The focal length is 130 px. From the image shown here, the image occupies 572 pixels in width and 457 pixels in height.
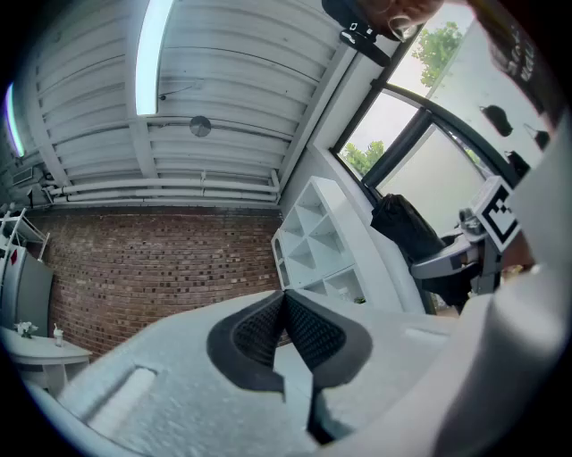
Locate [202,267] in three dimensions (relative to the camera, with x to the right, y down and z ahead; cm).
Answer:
(-89.1, 43.3, 127.7)

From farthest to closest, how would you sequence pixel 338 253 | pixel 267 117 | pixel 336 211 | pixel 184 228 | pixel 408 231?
pixel 184 228 > pixel 267 117 > pixel 338 253 > pixel 336 211 > pixel 408 231

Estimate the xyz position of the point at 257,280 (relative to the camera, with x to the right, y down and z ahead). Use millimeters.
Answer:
(-316, 607, 1441)

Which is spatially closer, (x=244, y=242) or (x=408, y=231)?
(x=408, y=231)

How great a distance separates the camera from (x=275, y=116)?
128.8 cm

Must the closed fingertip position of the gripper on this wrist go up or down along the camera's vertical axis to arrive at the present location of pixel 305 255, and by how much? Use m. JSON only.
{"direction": "down", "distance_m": 0.240}

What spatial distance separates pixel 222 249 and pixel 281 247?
27.36 inches

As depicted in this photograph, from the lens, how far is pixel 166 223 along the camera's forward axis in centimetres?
133.3

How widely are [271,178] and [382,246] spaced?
1737mm

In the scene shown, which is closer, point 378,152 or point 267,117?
point 378,152

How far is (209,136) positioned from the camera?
1.249 metres

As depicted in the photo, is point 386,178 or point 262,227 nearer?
point 386,178

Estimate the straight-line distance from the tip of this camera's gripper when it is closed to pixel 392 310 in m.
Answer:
0.771

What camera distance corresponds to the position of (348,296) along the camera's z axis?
26.19 inches

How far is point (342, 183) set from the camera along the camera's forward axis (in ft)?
3.462

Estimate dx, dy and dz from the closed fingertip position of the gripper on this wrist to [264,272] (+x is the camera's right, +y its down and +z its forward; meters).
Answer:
(-0.264, 0.483, 1.411)

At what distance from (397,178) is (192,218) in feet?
7.446

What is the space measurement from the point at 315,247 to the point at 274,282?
0.830 m

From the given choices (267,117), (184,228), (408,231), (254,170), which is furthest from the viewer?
(254,170)

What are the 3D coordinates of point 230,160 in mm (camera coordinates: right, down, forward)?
(-730, -876, 1589)

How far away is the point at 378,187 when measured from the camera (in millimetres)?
1127

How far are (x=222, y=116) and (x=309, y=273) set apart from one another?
6.138 feet

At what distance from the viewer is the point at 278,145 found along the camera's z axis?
5.296ft

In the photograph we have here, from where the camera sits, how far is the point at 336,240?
1.027 m

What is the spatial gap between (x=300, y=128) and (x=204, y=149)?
3.901 feet

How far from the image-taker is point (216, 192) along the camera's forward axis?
1524 millimetres

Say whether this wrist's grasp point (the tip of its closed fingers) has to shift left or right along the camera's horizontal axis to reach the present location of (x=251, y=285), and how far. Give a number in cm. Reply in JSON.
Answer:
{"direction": "left", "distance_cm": 38.4}
